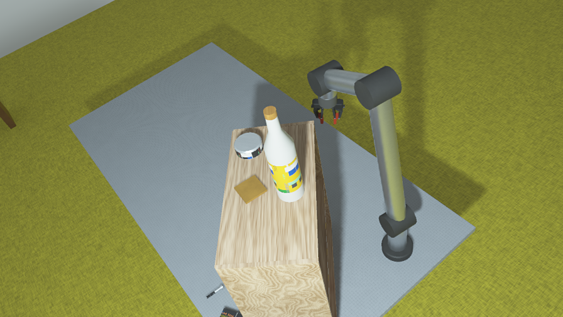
the can at pixel column 248, row 146 z distance from camera (feet) = 4
the spot at column 531, row 290 depth from viewpoint (feet) = 8
range the spot at column 531, row 290 to the can at pixel column 248, row 146 (feet) = 6
the tile at pixel column 250, row 189 depth value (feet) = 4
more remote of the bottle at pixel column 282, row 159 and the spot at column 180, row 311 = spot at column 180, row 311
camera depth of the spot at column 256, row 195 (feet) = 4
range the spot at column 201, row 147 to the tile at pixel column 250, row 189 (feet) = 3
viewer distance to the spot at column 146, row 113 (feet) = 8
